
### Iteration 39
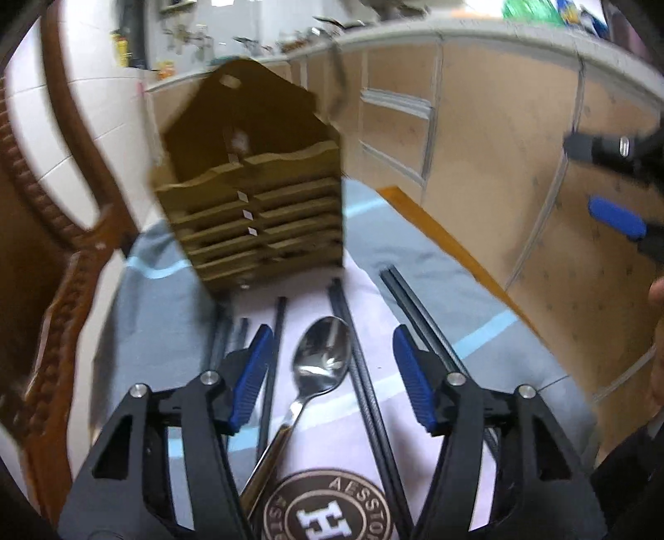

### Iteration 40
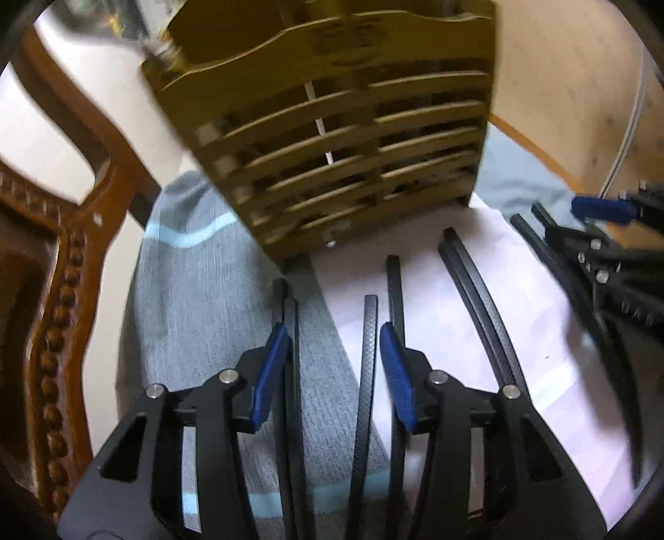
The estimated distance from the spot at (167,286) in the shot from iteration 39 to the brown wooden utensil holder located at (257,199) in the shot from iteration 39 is 0.166 metres.
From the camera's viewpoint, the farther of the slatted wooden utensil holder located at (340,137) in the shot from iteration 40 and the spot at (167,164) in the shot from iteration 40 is the spot at (167,164) in the shot from iteration 40.
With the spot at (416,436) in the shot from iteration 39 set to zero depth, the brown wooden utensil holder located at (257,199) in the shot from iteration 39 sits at 0.046 metres.
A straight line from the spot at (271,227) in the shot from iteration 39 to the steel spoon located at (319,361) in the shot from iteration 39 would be 0.112 metres long.
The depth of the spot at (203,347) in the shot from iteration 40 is 0.134 metres.
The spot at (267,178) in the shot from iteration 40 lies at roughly 0.097 metres from the camera.
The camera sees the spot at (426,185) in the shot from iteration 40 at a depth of 0.127 metres.
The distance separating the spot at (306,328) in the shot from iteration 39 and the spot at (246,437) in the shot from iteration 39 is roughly 0.102 metres.
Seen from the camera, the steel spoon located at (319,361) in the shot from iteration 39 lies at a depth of 0.178 metres.
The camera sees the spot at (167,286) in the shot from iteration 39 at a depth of 0.245 metres.
